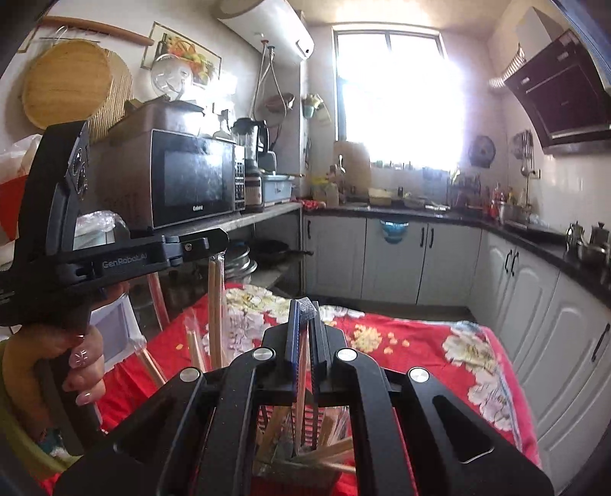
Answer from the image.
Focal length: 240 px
distance from pixel (189, 240) to pixel (135, 297)?
a: 34.3cm
b: 51.8cm
c: 78.4cm
Answer: c
What's the distance from my viewpoint to pixel (344, 270)?
a: 600.6cm
b: 81.9cm
c: 309.2cm
d: 159.2cm
Answer: d
For this photo, is pixel (437, 255) or pixel (434, 107) closer to the camera?
a: pixel (437, 255)
b: pixel (434, 107)
Answer: a
